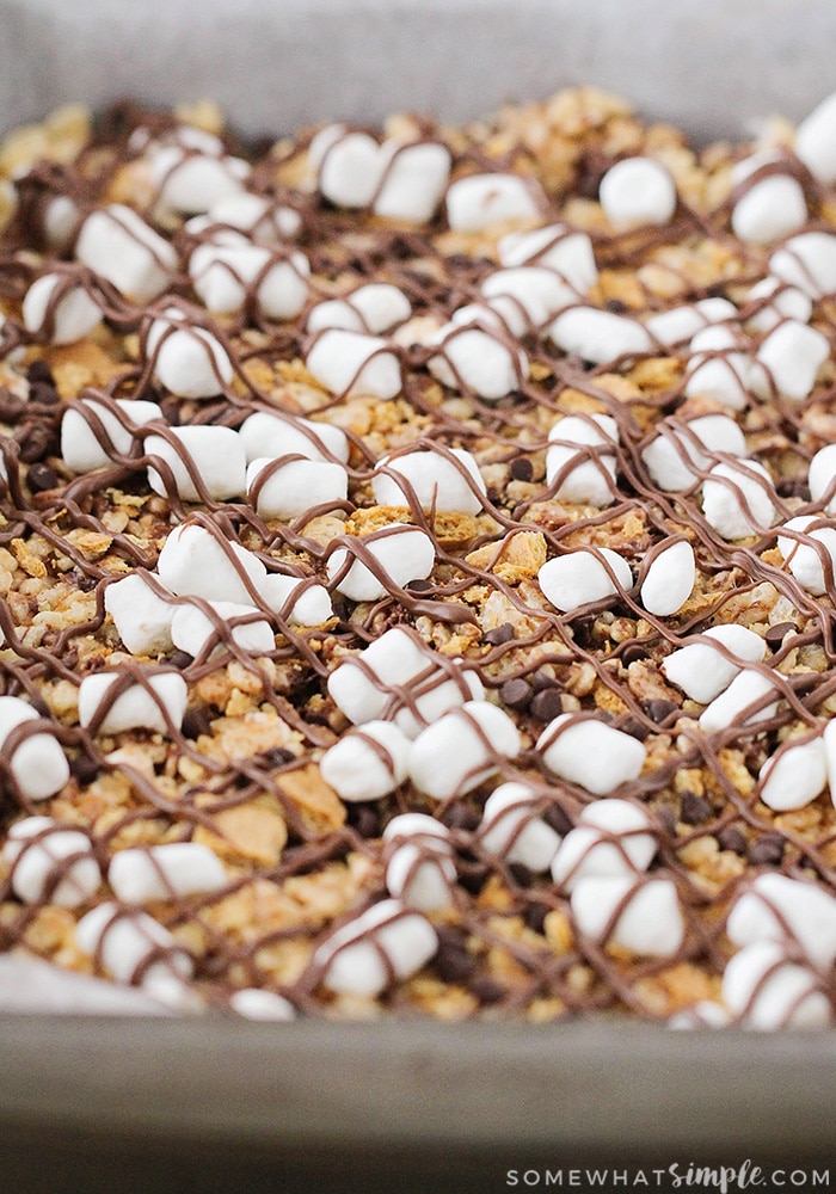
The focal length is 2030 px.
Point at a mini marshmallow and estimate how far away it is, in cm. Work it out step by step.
Position in the image: (375, 949)
Edge pixels: (323, 974), (430, 924)
Span in the image = √((430 - 323)² + (974 - 924)²) = 118 px
Actual span ≈ 1.3 cm
Depth = focal length · actual span / span in the image = 2030 · 1.3 / 118 = 22.4 cm
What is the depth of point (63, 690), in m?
0.25
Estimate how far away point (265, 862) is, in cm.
23.4
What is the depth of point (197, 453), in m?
0.27
